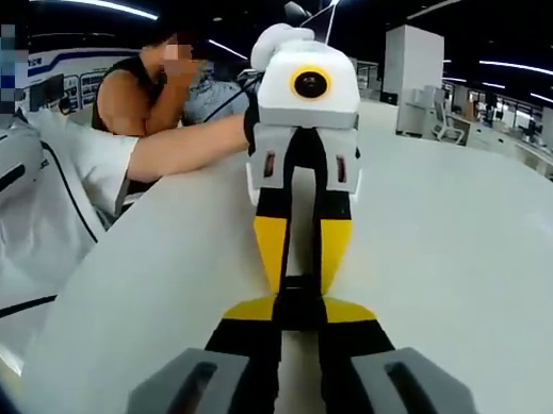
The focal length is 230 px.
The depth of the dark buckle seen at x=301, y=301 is 123mm.
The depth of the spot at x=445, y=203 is 221mm.
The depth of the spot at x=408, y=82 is 3268mm.
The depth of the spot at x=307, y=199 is 239mm.
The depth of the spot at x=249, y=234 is 186mm.
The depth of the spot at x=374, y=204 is 223mm.
